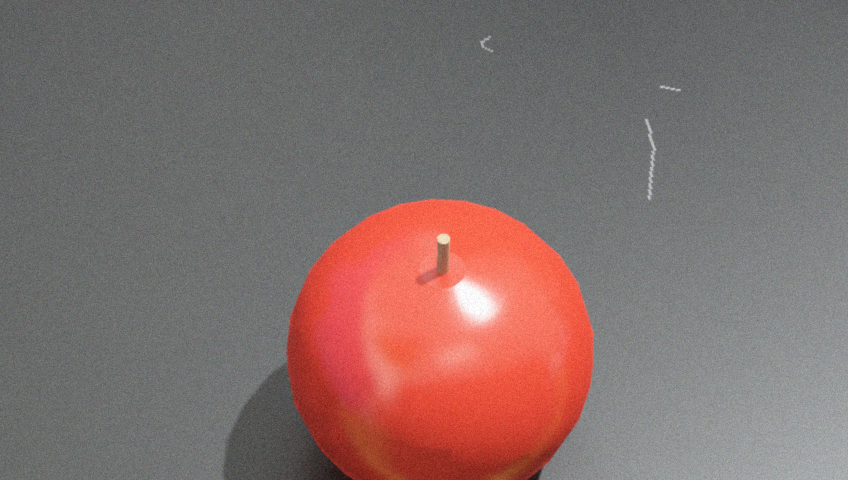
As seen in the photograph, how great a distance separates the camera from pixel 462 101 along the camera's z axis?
0.525 meters

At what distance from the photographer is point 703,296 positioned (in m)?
0.490

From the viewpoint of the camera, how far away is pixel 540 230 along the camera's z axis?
19.73 inches

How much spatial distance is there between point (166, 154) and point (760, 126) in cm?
14.5

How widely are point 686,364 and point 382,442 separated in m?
0.090

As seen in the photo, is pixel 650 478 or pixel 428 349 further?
pixel 650 478

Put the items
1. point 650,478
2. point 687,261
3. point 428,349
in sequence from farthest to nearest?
point 687,261
point 650,478
point 428,349

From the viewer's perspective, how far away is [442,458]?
420mm

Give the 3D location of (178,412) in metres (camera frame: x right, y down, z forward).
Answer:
(-0.054, 0.038, 0.470)

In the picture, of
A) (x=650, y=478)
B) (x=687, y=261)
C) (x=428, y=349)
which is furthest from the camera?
(x=687, y=261)

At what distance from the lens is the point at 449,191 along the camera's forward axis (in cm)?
50.8

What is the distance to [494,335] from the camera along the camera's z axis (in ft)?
1.365

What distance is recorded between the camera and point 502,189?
508 millimetres

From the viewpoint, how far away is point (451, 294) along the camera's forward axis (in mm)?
418

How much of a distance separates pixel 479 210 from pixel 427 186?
0.072 m

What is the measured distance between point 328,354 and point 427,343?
0.021 m

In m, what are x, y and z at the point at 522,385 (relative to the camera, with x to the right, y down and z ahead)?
(0.019, 0.029, 0.418)

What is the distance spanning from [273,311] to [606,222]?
0.082 m

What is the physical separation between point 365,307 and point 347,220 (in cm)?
8.5

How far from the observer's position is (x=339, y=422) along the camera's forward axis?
0.424 metres

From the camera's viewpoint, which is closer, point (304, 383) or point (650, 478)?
point (304, 383)

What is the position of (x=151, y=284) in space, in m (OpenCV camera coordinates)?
(-0.063, 0.010, 0.490)

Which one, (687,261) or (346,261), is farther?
(687,261)
